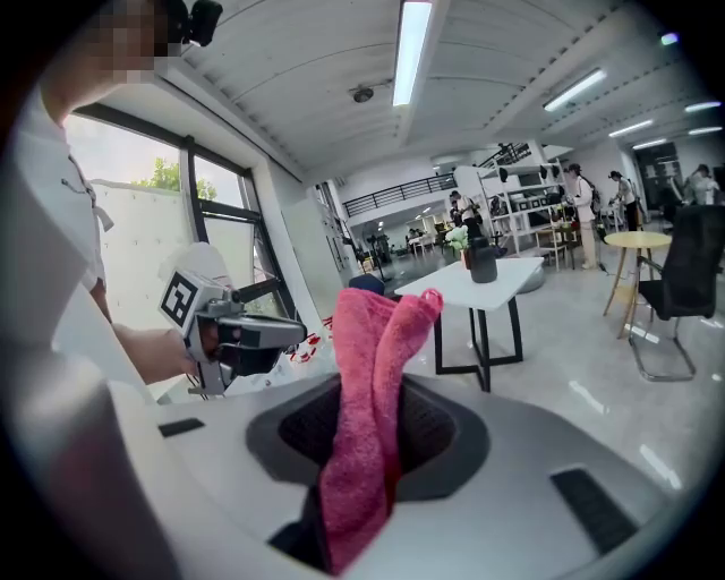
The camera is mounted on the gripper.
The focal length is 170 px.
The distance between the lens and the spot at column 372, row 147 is 8 ft.
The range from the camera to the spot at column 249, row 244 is 6 ft.
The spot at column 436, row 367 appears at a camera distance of 4 ft.
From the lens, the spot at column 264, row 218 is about 6 ft away.
